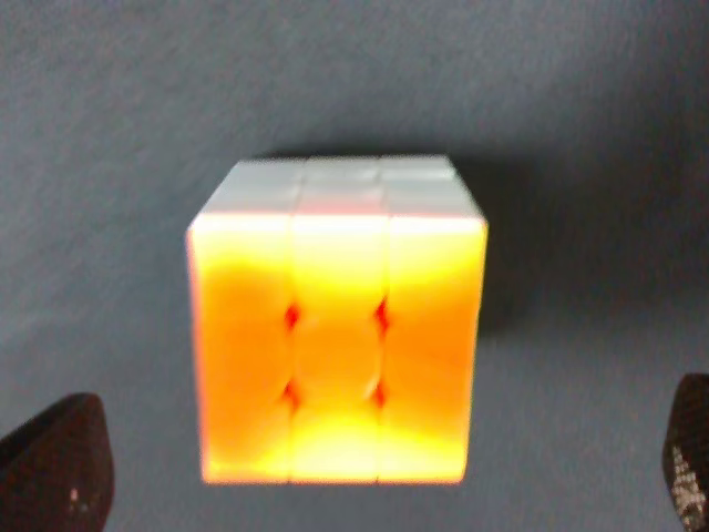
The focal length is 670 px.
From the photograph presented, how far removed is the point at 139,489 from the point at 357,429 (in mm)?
115

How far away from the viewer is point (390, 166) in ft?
0.55

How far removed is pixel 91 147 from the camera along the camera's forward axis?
183mm

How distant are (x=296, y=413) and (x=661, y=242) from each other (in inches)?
4.68

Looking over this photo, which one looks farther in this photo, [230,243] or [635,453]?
[635,453]

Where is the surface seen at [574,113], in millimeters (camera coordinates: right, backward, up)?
(59, -181, 40)

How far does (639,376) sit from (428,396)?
10.1cm

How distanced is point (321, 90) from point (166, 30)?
0.04 metres

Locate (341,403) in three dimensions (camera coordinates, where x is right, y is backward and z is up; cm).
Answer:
(-0.2, -13.8, -2.9)

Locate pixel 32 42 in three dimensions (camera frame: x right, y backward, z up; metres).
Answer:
(-0.082, -0.174, 0.056)

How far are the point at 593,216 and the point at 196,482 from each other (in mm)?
148

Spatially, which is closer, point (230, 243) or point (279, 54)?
point (230, 243)

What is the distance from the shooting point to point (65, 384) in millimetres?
208

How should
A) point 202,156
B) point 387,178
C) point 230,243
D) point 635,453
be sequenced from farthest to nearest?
1. point 635,453
2. point 202,156
3. point 387,178
4. point 230,243

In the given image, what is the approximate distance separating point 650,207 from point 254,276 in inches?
4.73

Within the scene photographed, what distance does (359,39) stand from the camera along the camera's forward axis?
0.571 feet

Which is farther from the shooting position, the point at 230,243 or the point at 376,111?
the point at 376,111

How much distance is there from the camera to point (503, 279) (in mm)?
196

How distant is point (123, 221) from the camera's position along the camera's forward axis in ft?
0.62

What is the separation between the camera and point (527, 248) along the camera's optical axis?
0.19 metres

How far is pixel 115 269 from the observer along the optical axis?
0.20 meters

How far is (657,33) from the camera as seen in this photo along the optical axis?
0.572 feet

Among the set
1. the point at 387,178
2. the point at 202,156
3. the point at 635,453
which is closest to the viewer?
the point at 387,178
